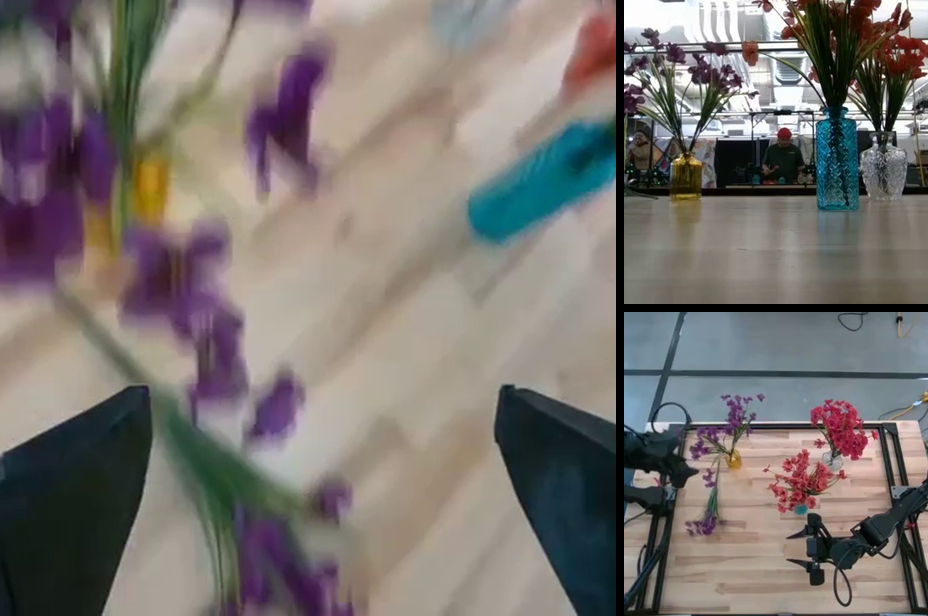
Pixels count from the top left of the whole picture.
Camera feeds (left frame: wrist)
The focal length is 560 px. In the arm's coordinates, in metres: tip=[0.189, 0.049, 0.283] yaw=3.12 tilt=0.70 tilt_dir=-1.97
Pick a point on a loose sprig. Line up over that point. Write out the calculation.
Loose sprig: at (238, 512)
Where the gripper would land: (169, 460)
Offset right in the picture ≈ 0.049 m
Offset up in the picture ≈ -0.033 m
Picture right, in the arm's axes = (cos(yaw), sin(yaw)) = (cos(3.12), sin(3.12)) = (-1.000, 0.022)
Picture up, in the arm's axes = (-sin(yaw), cos(yaw)) = (-0.022, -1.000)
Move = offset right × picture right + offset up × picture up = 0.049 × (-1.000, 0.022) + (-0.033) × (-0.022, -1.000) = (-0.048, 0.034) m
Goal = tip + move = (0.189, 0.049) + (-0.048, 0.034) = (0.141, 0.083) m
Length of the move = √((-0.048)² + 0.034²) = 0.059 m
Lined up to begin with (within 0.02 m)? 0.059 ≥ 0.02, so no
